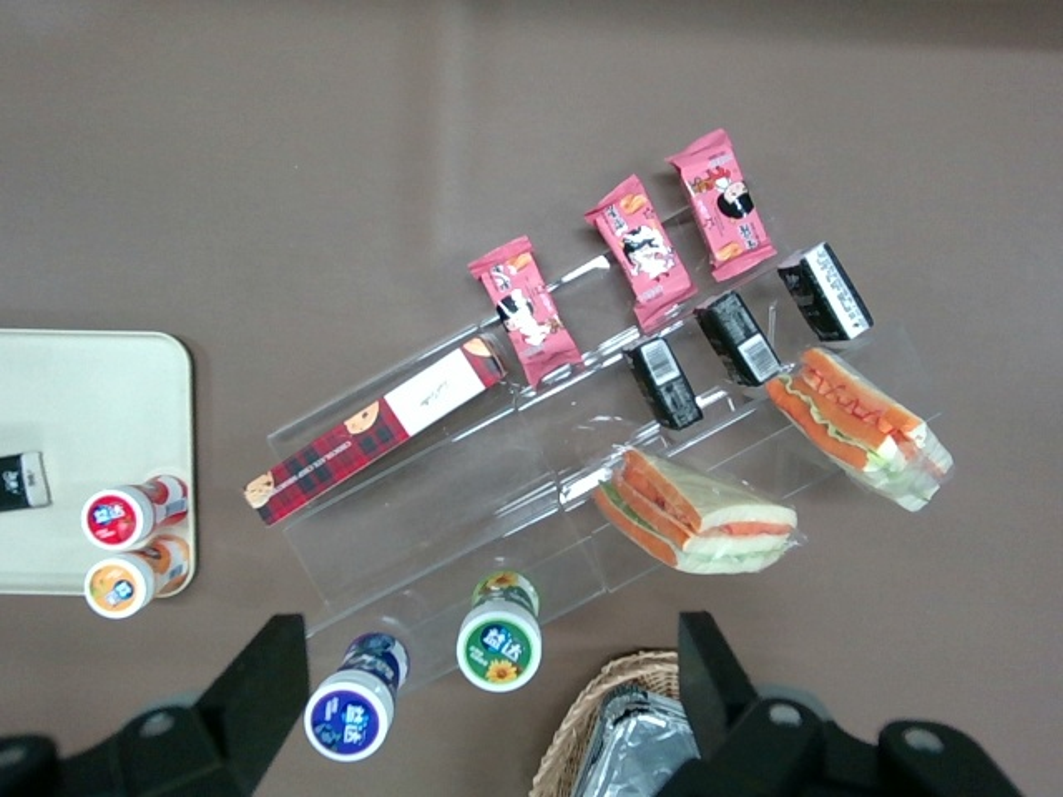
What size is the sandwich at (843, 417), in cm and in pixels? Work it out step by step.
True size ~ 13.6 cm
Edge pixels: (786, 375), (939, 487)
Size in the image = sqrt((939 - 786)**2 + (487 - 375)**2) = 190 px
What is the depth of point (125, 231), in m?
0.62
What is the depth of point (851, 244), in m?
0.61
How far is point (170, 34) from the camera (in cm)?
61.2
